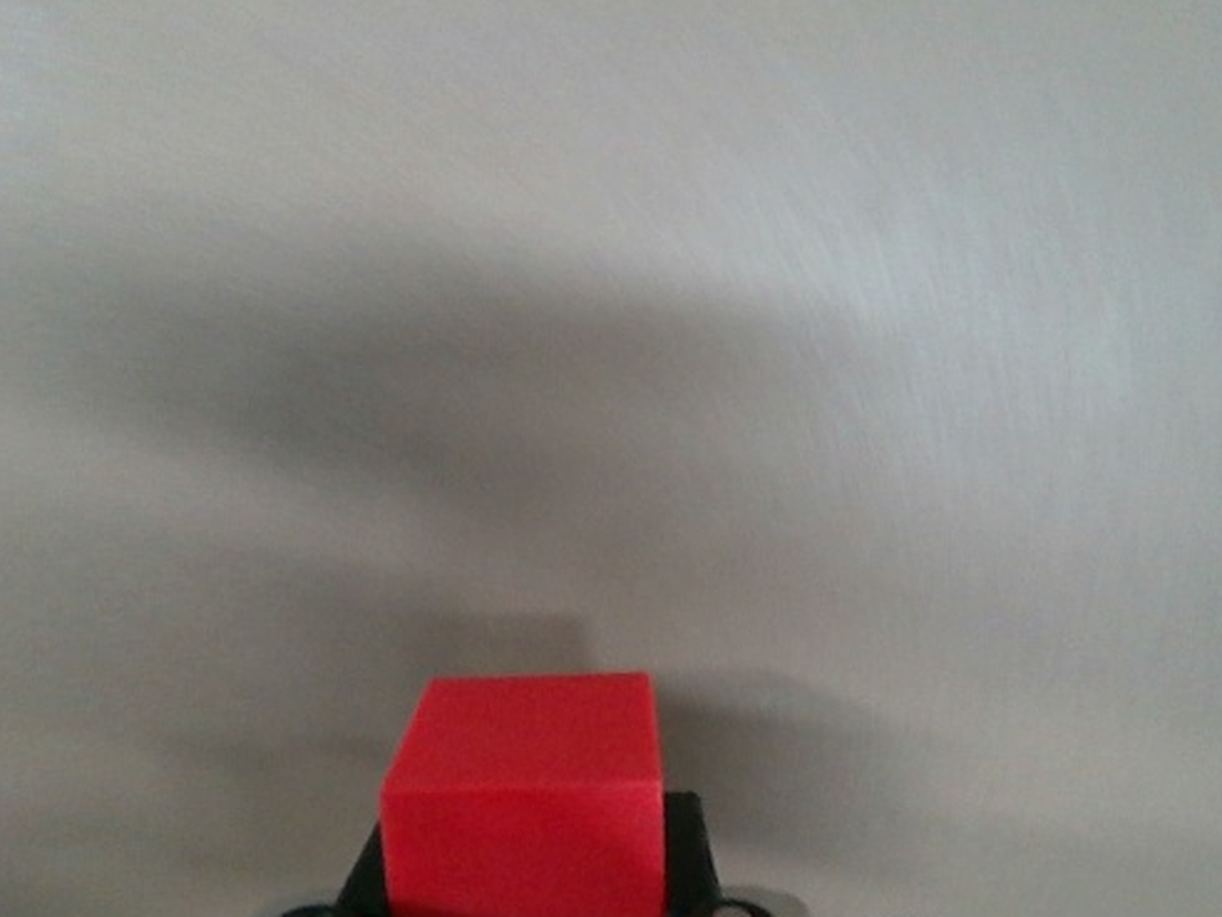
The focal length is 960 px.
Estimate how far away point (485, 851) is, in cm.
12.0
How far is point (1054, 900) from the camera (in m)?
0.178
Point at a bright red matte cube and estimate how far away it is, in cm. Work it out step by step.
Pixel: (520, 798)
Edge pixels: (387, 854), (665, 844)
Span in the image = √((665 - 387)² + (854 - 844)²) = 278 px
True span ≈ 3.5 cm
Depth = focal length · true span / span in the image = 960 · 3.5 / 278 = 12.1 cm
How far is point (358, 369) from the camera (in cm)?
17.2
